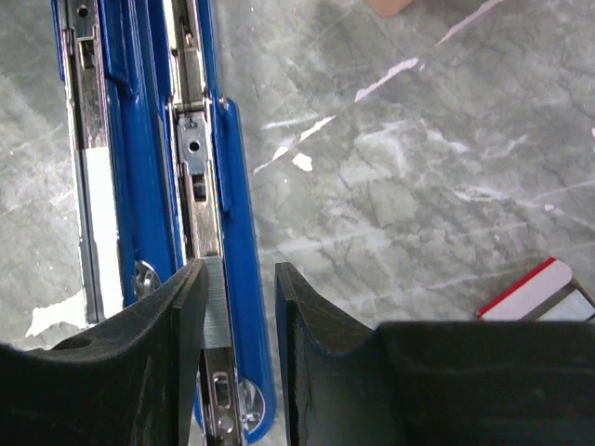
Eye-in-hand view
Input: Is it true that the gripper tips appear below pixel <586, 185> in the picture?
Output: yes
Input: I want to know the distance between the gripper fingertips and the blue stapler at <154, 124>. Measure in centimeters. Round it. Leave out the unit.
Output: 8
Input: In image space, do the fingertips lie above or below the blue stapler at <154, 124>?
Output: below
